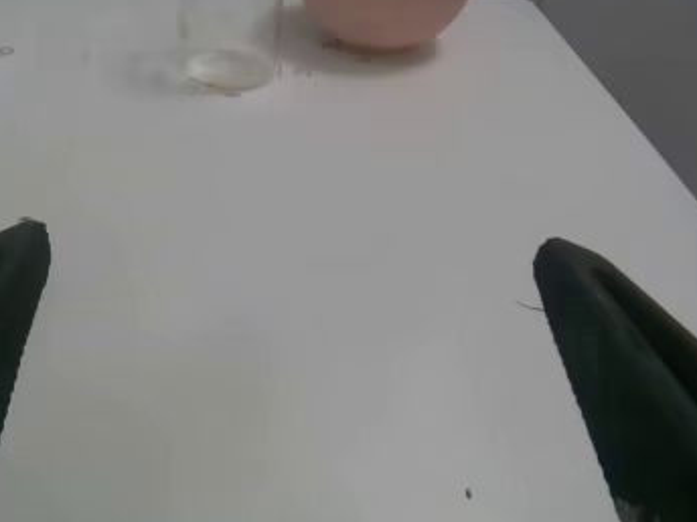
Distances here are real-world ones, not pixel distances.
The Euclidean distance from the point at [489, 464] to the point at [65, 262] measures 21.4 centimeters.
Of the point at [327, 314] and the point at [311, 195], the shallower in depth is the point at [327, 314].
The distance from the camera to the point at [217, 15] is 43.4 centimeters.
